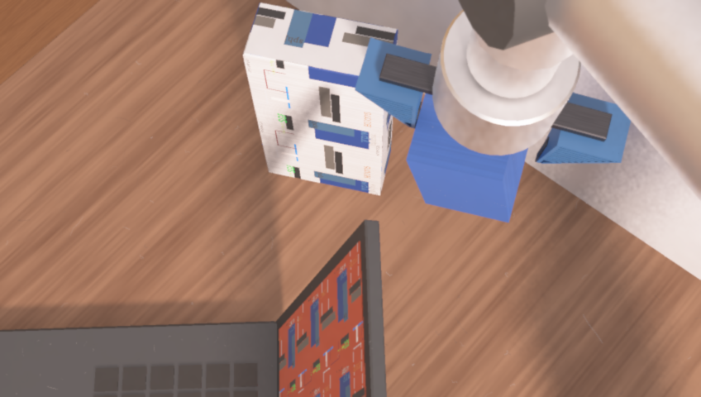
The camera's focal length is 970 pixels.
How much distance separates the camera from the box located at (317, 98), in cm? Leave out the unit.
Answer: 60.2
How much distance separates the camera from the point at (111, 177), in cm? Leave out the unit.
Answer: 73.1
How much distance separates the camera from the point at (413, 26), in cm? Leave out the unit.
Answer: 68.4
